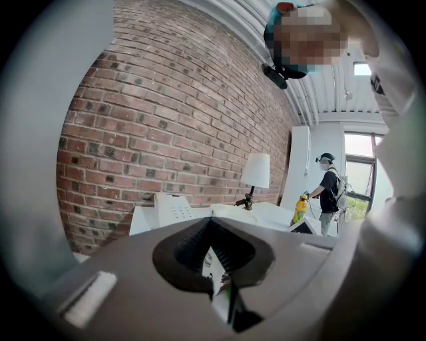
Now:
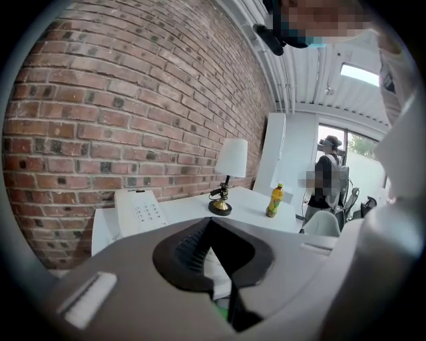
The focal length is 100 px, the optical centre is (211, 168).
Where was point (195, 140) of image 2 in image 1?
[223, 155]
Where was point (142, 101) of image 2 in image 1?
[181, 124]
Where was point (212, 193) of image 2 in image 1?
[237, 203]
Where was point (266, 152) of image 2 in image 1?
[292, 167]
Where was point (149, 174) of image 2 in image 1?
[184, 182]
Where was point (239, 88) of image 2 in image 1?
[260, 107]
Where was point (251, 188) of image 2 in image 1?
[278, 205]
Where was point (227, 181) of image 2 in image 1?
[252, 192]
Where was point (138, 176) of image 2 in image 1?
[175, 183]
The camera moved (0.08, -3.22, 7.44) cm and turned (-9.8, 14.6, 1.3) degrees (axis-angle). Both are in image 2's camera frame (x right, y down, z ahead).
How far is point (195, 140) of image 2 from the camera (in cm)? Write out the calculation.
Match in image 1: (223, 155)
Lens distortion: small
Without the rotation = (223, 155) rotated by (9.8, -14.6, -1.3) degrees = (197, 137)
Parallax in y = 137 - 140 = -3 px, too small to triangulate
Estimated depth ~ 55.2 cm
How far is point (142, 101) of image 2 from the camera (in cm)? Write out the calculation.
Match in image 1: (181, 124)
Lens distortion: too large to triangulate
Estimated depth ~ 30.0 cm
